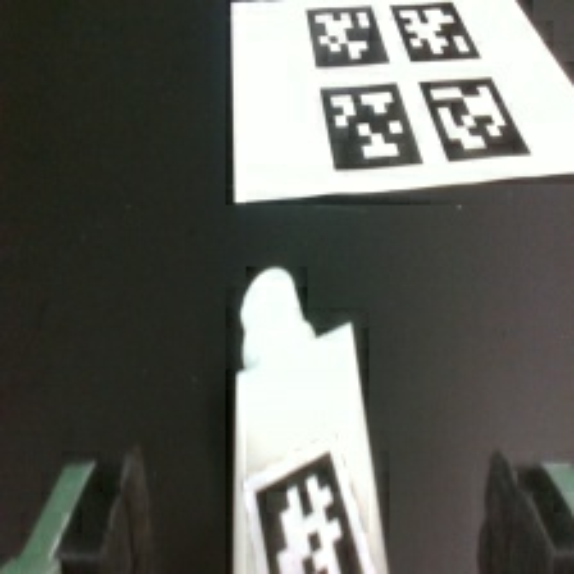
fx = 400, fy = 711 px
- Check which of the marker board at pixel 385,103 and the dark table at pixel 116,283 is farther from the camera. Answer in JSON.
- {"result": "marker board"}
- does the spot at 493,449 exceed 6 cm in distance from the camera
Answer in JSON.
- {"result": true}
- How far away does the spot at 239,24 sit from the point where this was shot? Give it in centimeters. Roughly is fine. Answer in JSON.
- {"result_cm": 28}
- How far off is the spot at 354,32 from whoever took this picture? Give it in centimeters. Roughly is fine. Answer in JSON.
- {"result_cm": 28}
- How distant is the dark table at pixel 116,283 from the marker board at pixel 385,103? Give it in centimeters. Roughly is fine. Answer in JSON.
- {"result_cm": 16}
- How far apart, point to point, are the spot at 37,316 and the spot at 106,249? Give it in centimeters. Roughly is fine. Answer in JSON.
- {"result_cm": 3}
